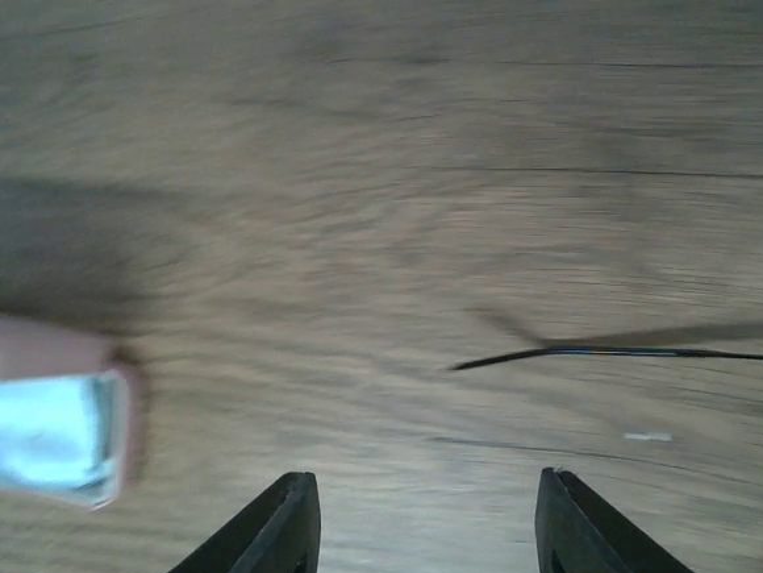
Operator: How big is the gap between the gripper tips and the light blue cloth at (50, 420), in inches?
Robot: 9.2 in
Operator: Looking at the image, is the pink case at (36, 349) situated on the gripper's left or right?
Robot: left
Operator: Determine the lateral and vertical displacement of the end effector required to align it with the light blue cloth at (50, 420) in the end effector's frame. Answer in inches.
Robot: left 7.1 in, then down 3.1 in
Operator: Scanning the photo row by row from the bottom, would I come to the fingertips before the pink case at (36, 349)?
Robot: yes
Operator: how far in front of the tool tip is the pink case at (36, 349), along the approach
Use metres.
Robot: 0.143 m
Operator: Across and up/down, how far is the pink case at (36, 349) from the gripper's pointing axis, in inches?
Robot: left 7.5 in, then down 1.9 in
